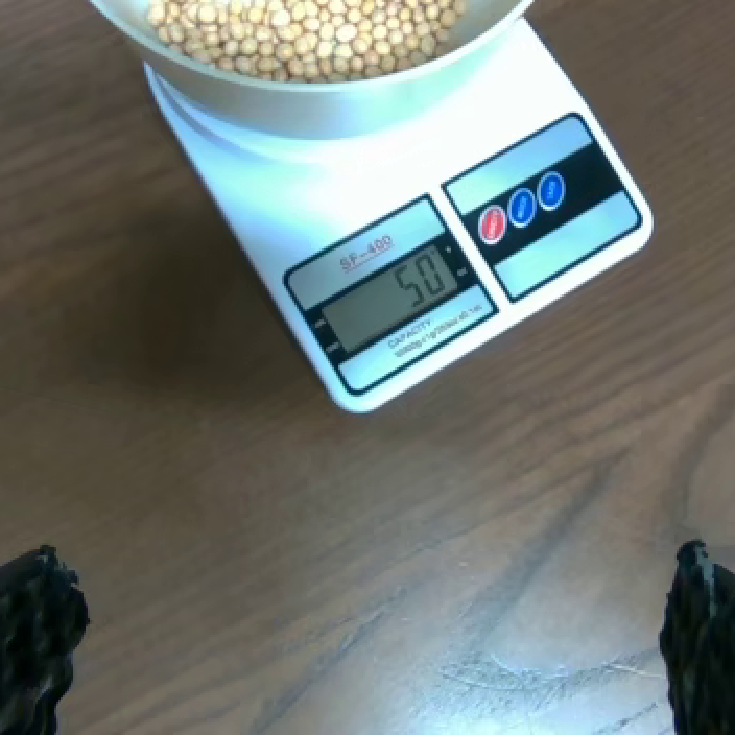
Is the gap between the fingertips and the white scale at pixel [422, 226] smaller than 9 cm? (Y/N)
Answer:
N
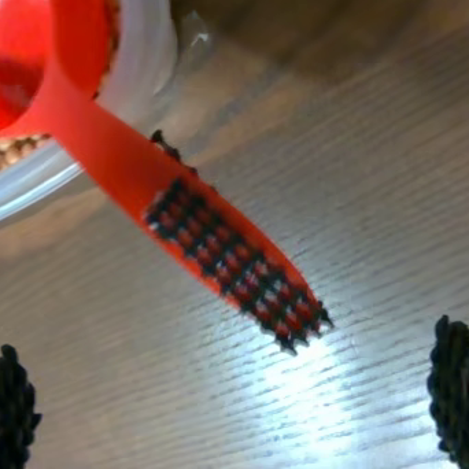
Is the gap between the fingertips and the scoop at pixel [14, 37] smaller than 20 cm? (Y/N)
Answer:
Y
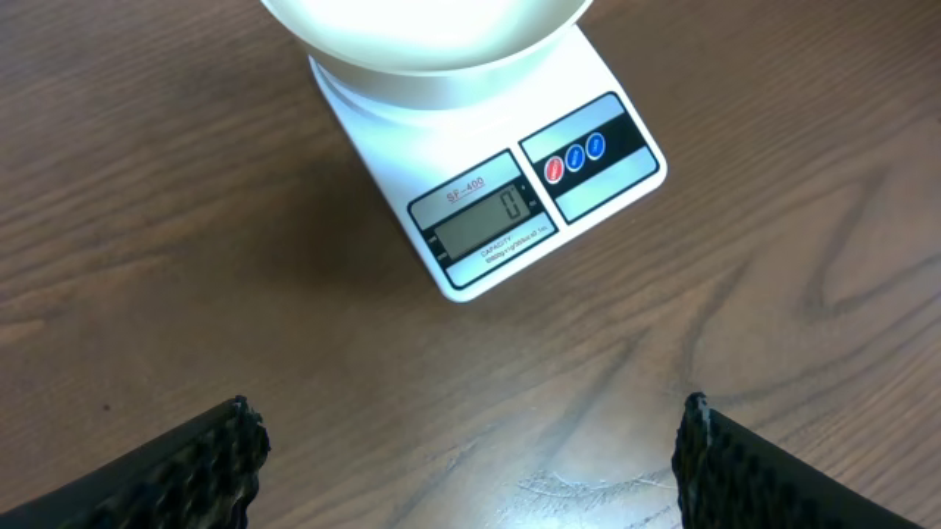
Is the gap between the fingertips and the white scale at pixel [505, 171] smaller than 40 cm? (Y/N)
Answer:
Y
